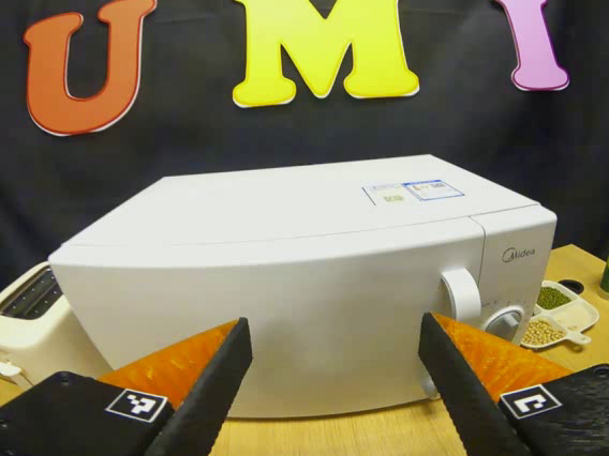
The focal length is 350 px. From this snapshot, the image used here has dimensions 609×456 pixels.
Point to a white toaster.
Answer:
(21, 310)

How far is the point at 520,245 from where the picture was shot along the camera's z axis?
0.224 m

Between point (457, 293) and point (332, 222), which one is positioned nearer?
point (457, 293)

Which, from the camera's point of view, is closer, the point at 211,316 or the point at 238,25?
the point at 211,316

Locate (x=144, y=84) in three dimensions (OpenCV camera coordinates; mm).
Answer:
(-294, -275, 512)

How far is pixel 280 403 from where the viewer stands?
0.287 m

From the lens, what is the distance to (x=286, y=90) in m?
0.553

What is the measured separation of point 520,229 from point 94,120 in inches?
25.81

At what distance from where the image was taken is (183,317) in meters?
0.228

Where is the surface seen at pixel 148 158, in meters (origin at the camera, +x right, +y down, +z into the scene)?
(-0.281, -0.129, 0.556)

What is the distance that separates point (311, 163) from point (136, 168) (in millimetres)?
319

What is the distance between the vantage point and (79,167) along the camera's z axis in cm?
53.4

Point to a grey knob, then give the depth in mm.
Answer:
(506, 321), 252 mm

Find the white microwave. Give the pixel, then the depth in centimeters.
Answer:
[300,289], 22.0 centimeters

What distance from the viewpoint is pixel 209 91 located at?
53.7cm

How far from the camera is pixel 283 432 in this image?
30.0 cm

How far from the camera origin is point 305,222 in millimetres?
255

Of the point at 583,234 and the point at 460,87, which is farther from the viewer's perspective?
the point at 583,234

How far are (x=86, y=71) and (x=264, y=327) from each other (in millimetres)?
601

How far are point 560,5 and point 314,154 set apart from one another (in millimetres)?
712
